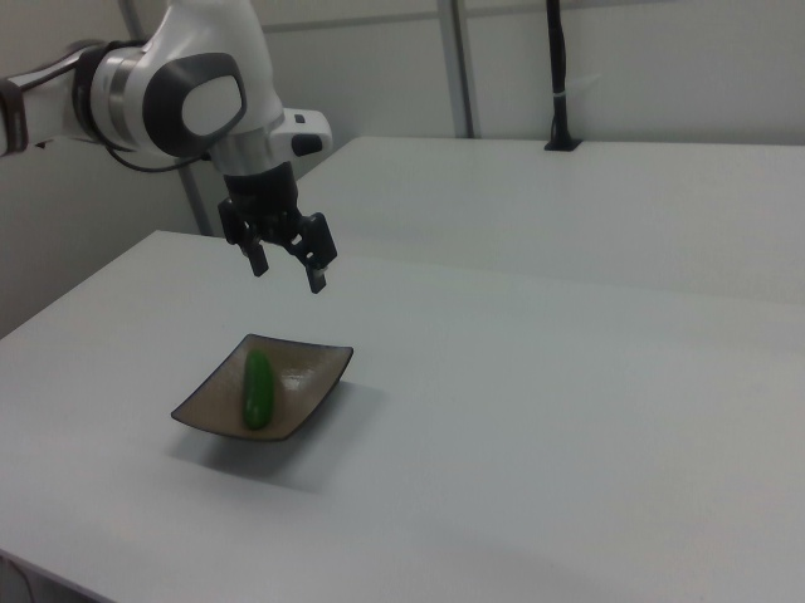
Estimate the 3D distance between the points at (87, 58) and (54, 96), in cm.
4.7
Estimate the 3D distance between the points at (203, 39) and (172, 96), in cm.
6.9
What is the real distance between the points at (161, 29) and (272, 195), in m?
0.201
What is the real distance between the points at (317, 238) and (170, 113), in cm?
22.8
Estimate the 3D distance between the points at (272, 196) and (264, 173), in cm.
2.5
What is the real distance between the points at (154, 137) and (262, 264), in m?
0.292
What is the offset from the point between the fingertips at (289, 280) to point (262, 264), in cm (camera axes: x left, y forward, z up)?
3.7, 1.6, 2.1
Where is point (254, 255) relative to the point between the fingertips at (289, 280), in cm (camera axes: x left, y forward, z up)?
4.3, 0.1, 3.1
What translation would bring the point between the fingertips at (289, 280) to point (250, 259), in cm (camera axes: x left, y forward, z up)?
4.7, -0.2, 2.6
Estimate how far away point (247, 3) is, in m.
0.730
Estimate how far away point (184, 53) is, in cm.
68.5
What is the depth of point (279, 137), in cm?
78.8
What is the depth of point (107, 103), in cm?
68.8
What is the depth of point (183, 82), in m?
0.671
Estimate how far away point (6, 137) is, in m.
0.665
